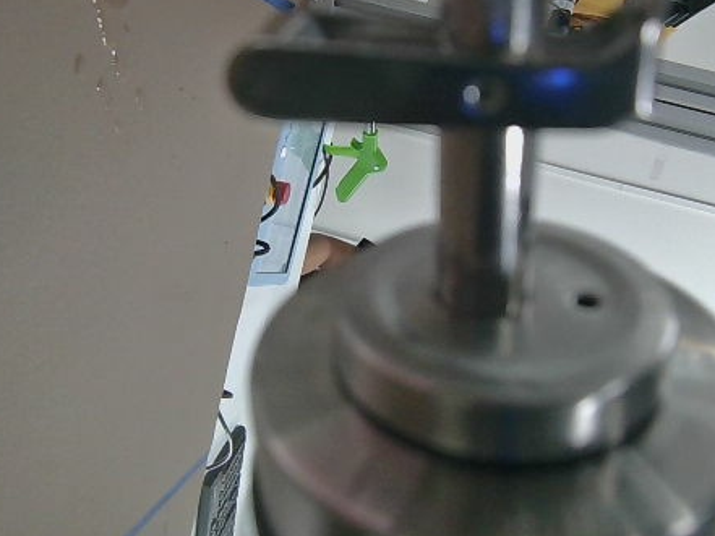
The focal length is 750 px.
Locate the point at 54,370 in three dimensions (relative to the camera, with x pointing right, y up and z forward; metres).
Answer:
(-0.150, -0.051, 0.383)

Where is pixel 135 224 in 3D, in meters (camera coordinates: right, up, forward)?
(-0.124, 0.025, 0.426)

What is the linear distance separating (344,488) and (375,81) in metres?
0.059

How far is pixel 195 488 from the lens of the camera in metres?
0.705

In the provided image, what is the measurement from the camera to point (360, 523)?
0.352 feet

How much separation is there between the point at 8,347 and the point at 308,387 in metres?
0.257

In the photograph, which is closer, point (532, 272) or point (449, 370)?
point (449, 370)

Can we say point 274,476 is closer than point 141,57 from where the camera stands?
Yes

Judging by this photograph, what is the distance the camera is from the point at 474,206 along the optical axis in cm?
11.5

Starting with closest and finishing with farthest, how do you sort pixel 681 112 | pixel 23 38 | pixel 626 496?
pixel 626 496 < pixel 23 38 < pixel 681 112

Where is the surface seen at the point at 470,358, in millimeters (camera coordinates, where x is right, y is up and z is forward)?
(17, -14, 114)

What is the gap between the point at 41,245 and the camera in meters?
0.339

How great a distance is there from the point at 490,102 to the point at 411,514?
59mm

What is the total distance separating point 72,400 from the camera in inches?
16.23

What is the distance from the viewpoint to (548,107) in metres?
0.105

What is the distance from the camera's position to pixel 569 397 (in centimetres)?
10.7

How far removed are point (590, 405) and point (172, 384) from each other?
0.492 meters

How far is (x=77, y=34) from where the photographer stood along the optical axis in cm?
31.8

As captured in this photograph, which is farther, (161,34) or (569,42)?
(161,34)

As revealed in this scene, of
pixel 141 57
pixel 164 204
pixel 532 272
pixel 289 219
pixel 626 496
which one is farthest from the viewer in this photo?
pixel 289 219

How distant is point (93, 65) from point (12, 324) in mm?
119

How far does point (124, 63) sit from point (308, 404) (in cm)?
28.8

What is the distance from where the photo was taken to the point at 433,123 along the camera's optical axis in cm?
10.8
